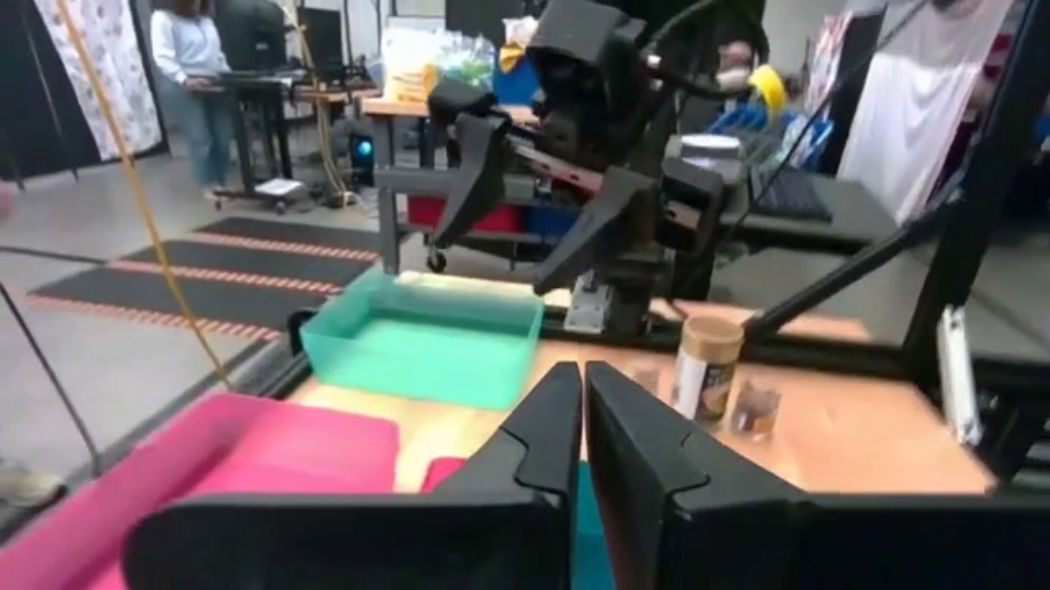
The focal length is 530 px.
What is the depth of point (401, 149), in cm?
264.2
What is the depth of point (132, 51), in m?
5.31
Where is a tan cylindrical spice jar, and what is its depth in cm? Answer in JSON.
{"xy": [712, 336], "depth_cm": 52.1}
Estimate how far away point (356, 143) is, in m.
4.74
